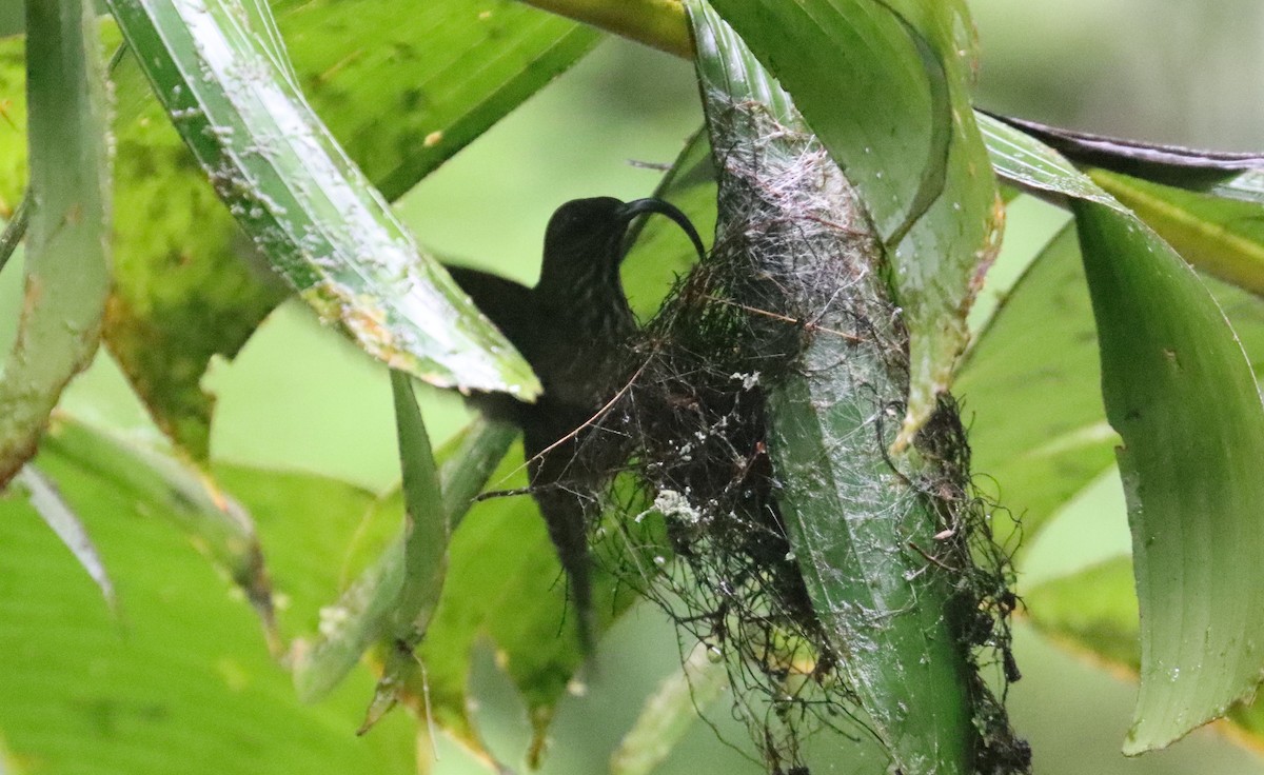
Give me the range from the camera to the hummingbird. A rough figure will do. Use a full sentence.
Answer:
From where the picture was taken, the hummingbird is about 0.27 meters away.
